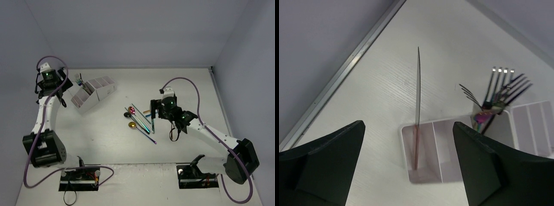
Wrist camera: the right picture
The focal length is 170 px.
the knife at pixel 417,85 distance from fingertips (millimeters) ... 208
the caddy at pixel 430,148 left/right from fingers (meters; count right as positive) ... 0.030
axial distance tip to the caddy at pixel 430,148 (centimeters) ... 3.7
